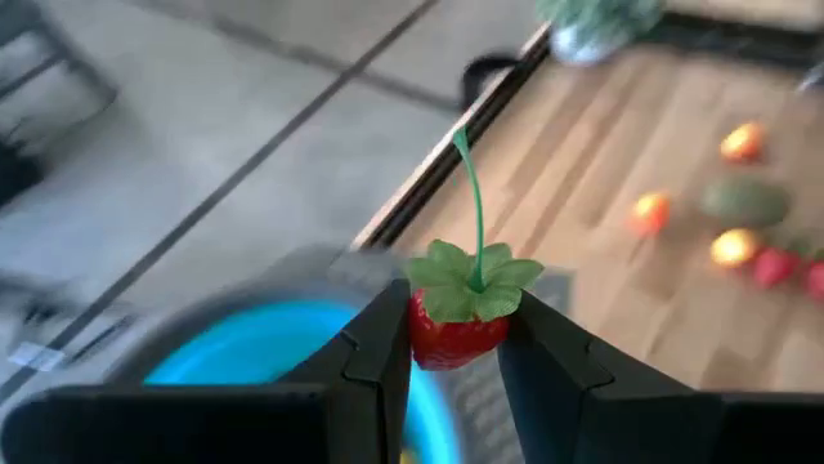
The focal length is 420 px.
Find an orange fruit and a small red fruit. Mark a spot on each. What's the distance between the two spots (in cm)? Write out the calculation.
Orange fruit: pixel (742, 143), depth: about 45.1 cm
Small red fruit: pixel (777, 262), depth: about 36.7 cm
Offset across the image: about 12.9 cm
Depth offset = 45.1 - 36.7 = 8.4 cm
Total distance = sqrt(offset across the image^2 + depth offset^2) = sqrt(12.9^2 + 8.4^2) = 15.4 cm
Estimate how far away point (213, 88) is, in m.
2.324
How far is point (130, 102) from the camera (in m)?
2.384
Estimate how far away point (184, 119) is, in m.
2.194
